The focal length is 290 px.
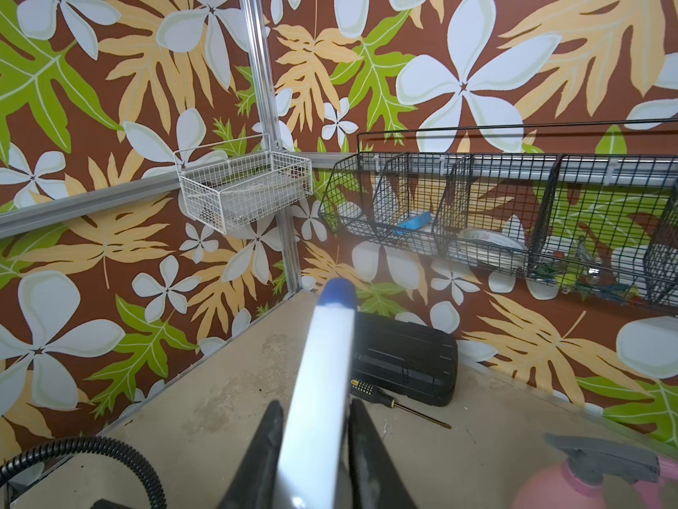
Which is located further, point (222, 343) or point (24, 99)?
point (222, 343)

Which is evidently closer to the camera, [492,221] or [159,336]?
[492,221]

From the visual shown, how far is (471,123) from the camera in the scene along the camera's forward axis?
1.595 ft

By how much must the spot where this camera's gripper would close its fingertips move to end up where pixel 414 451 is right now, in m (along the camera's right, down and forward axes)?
(0.130, 0.252, 0.389)

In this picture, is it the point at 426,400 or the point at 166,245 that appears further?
the point at 166,245

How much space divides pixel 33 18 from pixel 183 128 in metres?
0.244

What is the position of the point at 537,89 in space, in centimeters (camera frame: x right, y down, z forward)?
(27.3, -21.4, 42.5)

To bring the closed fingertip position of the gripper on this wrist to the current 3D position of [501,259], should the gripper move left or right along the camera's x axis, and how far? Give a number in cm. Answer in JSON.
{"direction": "right", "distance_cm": 21.6}

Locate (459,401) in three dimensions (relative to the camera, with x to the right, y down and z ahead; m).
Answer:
(0.222, 0.257, 0.558)

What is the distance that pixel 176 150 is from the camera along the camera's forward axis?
57.6 cm

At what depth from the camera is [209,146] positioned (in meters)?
0.631

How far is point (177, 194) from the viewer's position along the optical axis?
59.7cm

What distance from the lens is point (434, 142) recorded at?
531 millimetres

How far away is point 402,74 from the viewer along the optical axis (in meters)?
0.519

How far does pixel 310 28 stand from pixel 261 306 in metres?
0.680

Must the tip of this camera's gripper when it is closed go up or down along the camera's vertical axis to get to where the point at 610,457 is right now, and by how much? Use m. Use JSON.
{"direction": "down", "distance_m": 0.127}

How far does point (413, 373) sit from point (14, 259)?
0.695 meters

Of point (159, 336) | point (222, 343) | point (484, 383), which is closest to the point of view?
point (484, 383)

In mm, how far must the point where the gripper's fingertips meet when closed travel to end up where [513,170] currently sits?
476

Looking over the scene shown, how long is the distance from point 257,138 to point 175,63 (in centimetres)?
23.2

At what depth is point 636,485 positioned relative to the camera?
293 mm

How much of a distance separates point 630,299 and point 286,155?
2.135ft

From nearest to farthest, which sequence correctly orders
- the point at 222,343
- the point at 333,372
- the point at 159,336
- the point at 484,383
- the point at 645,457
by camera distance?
1. the point at 333,372
2. the point at 645,457
3. the point at 484,383
4. the point at 159,336
5. the point at 222,343

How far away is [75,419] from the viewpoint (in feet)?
1.719

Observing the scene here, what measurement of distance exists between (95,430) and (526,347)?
0.895 m

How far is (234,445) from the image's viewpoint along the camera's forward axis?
49.9 cm

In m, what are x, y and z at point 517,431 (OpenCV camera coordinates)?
(0.296, 0.276, 0.509)
